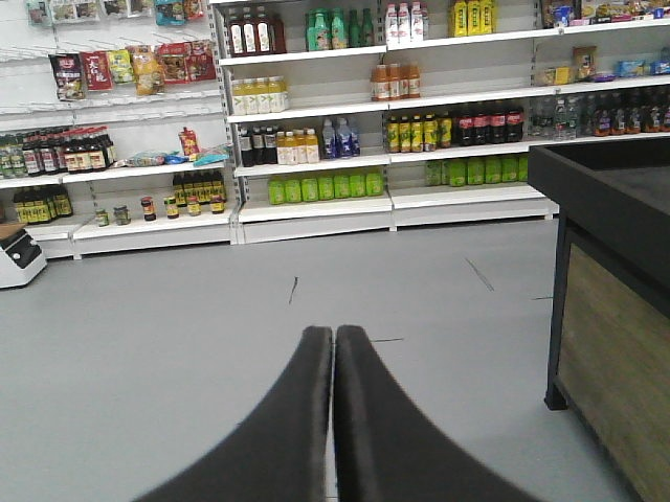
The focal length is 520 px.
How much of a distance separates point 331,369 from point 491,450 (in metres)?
1.42

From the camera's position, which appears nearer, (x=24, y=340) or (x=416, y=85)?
(x=24, y=340)

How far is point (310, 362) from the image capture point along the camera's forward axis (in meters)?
0.10

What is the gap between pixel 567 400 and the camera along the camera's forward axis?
1358mm

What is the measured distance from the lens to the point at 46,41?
9.750 ft

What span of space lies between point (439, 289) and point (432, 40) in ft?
4.43

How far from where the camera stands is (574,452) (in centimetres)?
132.0

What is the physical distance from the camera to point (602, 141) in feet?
4.22

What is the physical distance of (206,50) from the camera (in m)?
2.99

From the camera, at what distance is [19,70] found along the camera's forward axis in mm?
3020

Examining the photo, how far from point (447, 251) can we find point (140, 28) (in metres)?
2.12

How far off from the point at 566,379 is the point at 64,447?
1.40 metres

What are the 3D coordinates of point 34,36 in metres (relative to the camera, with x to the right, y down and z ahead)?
(-1.680, -1.138, 2.959)

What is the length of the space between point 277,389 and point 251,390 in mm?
1666

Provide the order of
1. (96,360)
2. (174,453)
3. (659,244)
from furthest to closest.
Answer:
(96,360), (174,453), (659,244)

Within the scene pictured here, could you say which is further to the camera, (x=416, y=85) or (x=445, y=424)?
(x=416, y=85)

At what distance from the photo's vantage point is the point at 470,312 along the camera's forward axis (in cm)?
203.5

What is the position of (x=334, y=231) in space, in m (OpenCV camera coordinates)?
(0.017, -0.027, 2.979)

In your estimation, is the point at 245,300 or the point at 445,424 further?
the point at 245,300

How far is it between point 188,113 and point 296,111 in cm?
71.8

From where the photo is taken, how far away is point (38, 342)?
209.4 cm

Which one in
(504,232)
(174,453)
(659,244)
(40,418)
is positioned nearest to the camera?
(659,244)

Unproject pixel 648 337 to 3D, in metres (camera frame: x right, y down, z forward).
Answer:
(0.597, 0.190, 0.982)
